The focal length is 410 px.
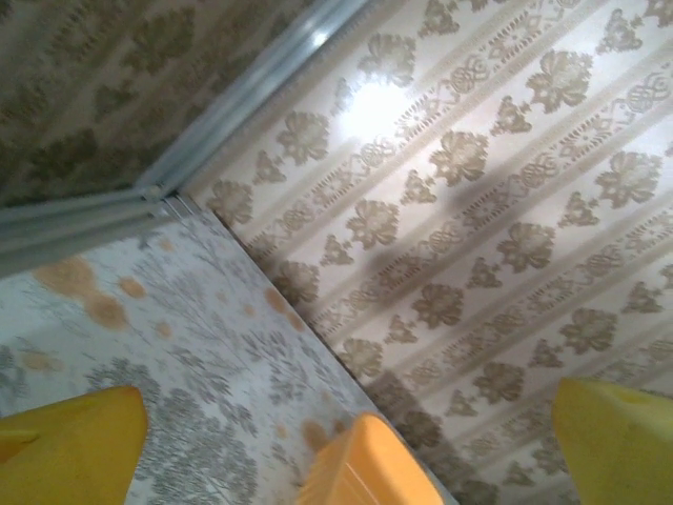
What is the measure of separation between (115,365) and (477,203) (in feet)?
1.383

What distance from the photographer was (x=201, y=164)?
0.532 metres

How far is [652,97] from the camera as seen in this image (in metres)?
0.447

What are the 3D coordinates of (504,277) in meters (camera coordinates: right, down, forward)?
(0.211, 0.031, 0.526)

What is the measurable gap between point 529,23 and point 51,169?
1.658ft

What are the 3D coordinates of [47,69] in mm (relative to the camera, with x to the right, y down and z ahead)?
(-185, -116, 256)

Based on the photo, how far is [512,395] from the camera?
0.565 m

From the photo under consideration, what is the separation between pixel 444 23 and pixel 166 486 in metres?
0.514

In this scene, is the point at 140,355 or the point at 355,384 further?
the point at 355,384

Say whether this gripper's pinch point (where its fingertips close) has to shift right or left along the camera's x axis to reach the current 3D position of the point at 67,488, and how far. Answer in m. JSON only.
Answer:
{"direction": "left", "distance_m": 0.049}

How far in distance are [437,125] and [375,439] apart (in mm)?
362

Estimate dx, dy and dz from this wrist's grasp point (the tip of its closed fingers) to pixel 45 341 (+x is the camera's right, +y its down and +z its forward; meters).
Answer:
(-0.193, 0.023, 0.170)

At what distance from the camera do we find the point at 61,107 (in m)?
0.296

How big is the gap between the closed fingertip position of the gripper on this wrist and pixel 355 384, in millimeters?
500

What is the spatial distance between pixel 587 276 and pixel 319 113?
393 millimetres

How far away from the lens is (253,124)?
522 millimetres

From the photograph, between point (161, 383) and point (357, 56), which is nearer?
point (161, 383)

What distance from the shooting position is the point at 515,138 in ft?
1.579

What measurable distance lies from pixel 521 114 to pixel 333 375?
0.395 m

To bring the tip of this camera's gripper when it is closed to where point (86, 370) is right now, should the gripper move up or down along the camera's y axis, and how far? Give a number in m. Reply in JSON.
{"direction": "down", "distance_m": 0.045}

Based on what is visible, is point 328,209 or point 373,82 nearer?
point 373,82

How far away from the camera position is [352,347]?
58.3 cm

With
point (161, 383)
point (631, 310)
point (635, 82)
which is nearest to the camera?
point (161, 383)

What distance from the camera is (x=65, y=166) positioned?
1.208ft

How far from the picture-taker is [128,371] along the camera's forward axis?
29.9 cm

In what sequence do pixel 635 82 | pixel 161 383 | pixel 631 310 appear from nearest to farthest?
1. pixel 161 383
2. pixel 635 82
3. pixel 631 310

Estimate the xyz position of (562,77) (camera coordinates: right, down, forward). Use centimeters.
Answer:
(25.0, -19.8, 45.7)
